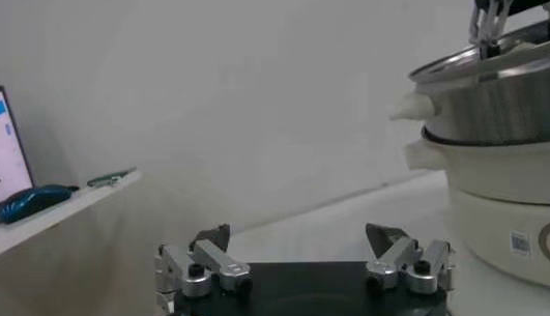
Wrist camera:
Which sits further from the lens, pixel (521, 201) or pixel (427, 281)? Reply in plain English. Looks like pixel (521, 201).
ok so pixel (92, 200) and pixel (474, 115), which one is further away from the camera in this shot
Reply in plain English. Farther: pixel (92, 200)
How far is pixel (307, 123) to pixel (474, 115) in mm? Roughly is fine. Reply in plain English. My estimate is 428 millimetres.
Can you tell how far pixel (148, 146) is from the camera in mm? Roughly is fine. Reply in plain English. Maybe 781 millimetres.
